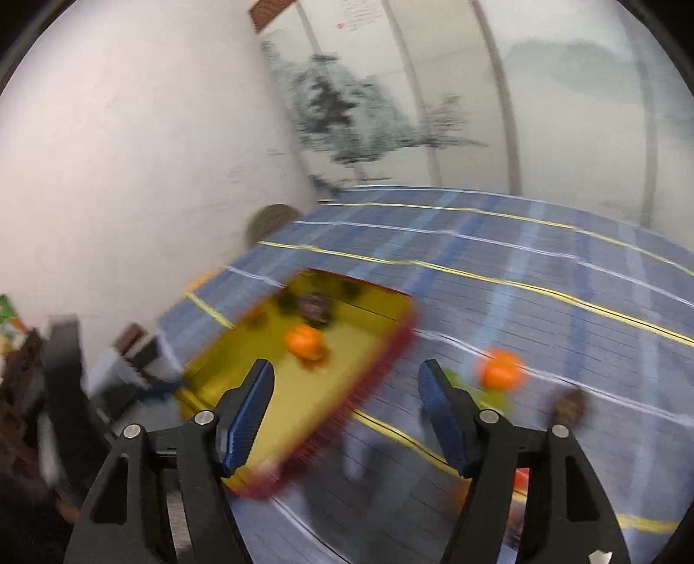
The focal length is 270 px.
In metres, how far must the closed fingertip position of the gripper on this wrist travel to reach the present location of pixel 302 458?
0.115

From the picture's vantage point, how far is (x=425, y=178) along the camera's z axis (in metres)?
1.179

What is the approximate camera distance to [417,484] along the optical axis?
152 mm

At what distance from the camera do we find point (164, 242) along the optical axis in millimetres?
1327

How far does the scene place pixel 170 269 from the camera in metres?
1.396

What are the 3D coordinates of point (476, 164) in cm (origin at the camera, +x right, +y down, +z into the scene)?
(49.8, -49.1, 83.5)

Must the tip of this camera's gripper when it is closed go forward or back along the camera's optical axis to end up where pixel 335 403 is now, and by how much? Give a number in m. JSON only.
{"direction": "forward", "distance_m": 0.061}

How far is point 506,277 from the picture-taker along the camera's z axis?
294 mm

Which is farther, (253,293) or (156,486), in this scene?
(253,293)

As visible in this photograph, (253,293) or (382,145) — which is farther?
(382,145)

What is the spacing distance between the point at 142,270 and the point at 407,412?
1679 mm

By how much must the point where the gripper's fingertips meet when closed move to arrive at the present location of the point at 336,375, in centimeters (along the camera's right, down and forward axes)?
(-0.9, 4.6, 13.3)

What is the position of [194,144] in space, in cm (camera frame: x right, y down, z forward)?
(-92.4, -92.2, 125.7)

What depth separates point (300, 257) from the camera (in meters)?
0.501

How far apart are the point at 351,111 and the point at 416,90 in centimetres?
41.3

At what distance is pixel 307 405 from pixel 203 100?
71.69 inches

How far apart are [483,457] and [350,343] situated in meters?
0.238

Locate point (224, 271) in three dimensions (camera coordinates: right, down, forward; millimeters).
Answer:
(-275, -53, 567)

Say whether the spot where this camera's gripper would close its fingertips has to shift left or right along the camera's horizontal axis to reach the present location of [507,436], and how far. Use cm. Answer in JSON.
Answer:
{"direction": "right", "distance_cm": 4.7}

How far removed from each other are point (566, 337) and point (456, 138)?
957 mm

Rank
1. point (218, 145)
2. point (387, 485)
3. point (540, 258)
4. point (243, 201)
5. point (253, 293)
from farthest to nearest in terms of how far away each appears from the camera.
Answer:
point (243, 201) > point (218, 145) > point (253, 293) > point (540, 258) > point (387, 485)

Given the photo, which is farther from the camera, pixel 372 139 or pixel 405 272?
pixel 372 139

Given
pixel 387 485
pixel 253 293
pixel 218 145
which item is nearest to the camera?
pixel 387 485

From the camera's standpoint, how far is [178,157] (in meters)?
1.222

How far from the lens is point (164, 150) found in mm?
1143

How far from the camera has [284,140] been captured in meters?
1.641

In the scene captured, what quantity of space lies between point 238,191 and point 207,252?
445mm
